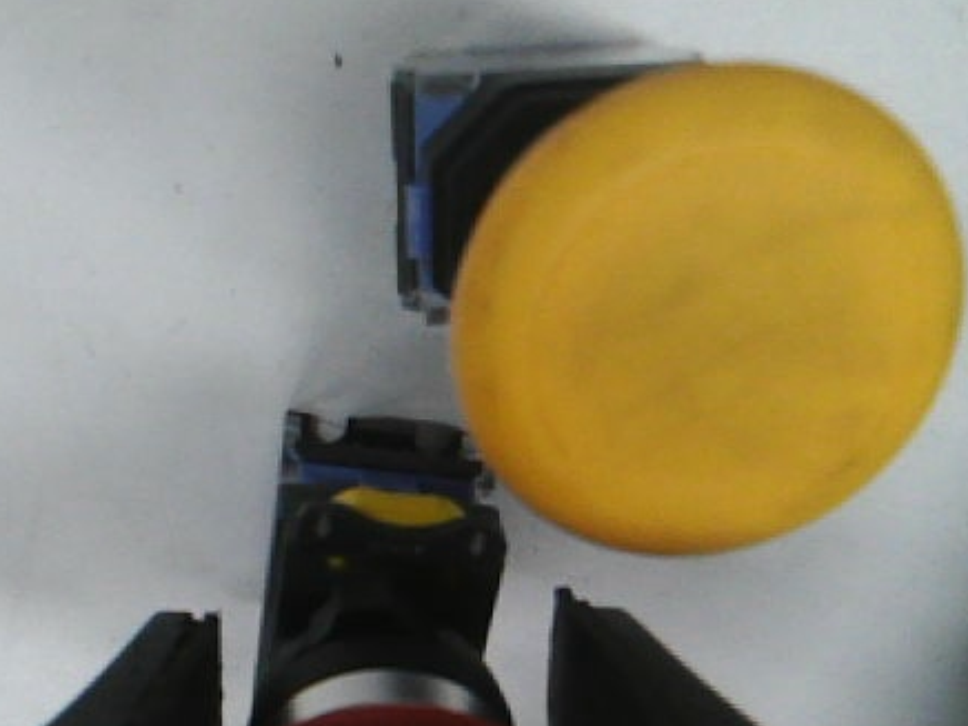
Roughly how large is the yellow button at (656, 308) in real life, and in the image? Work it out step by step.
Actual size: about 3.7 cm
Edge pixels: (454, 308), (960, 308)
Size in pixels = 960 - 454 = 506 px
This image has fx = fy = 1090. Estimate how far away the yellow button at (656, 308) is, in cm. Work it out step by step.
Depth = focal length * actual size / size in pixels = 1090 * 3.7 / 506 = 8.0 cm
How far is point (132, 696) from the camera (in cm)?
10.1
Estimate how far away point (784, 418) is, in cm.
8.2
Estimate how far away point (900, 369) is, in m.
0.081
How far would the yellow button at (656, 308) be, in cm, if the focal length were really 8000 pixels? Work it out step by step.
Depth = focal length * actual size / size in pixels = 8000 * 3.7 / 506 = 58.5 cm
